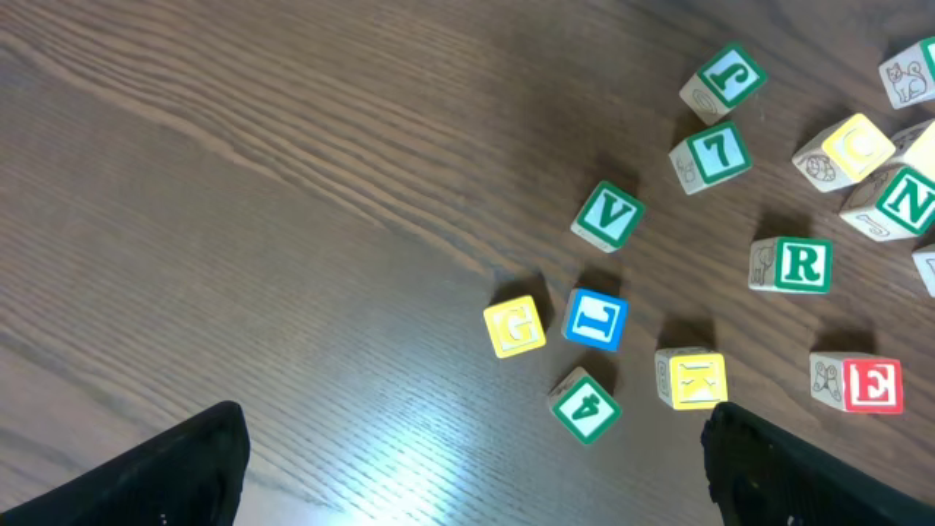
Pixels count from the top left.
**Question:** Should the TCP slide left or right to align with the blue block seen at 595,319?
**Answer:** Right

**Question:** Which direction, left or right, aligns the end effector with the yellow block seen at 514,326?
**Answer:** Right

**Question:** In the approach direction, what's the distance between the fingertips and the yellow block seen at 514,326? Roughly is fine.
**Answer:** 16 cm

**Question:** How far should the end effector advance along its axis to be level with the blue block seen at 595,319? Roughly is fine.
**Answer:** 16 cm

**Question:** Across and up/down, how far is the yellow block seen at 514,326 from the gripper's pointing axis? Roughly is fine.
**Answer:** 3 cm to the right, 8 cm down

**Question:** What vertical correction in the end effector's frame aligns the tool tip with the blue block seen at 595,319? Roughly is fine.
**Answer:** 8 cm down

